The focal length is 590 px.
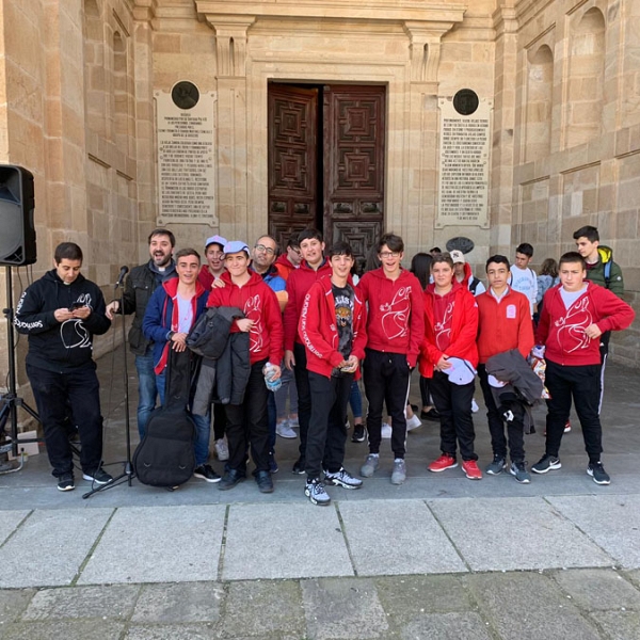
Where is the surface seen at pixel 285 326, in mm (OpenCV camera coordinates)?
(-248, 50, 4250)

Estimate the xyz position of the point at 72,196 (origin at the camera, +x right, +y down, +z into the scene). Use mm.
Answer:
(-2564, -1274, 6137)

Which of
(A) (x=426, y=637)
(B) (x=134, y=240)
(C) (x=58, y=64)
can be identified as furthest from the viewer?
(B) (x=134, y=240)

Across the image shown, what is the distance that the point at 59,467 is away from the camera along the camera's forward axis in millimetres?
4012

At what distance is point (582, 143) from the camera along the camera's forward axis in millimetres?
9406

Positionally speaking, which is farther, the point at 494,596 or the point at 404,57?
the point at 404,57

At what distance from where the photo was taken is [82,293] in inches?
158

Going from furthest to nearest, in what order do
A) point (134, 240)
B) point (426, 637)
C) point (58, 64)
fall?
point (134, 240)
point (58, 64)
point (426, 637)

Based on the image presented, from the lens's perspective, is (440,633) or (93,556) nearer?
(440,633)

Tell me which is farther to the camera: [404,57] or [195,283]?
[404,57]

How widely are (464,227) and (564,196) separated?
2.01m

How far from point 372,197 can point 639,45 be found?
4864 millimetres

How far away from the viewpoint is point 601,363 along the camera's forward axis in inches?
173

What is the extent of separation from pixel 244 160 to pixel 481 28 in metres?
4.98

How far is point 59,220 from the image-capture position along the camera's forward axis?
5926 mm

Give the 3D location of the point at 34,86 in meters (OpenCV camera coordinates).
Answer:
(-2.62, -2.14, 5.45)

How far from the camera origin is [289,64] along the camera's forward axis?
10.5 meters

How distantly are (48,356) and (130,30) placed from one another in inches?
316

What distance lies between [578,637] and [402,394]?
1958 mm

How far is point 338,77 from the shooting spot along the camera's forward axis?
1070 cm

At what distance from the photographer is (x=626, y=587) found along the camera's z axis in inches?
113

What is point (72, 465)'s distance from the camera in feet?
13.3

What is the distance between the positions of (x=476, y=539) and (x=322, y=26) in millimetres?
9699
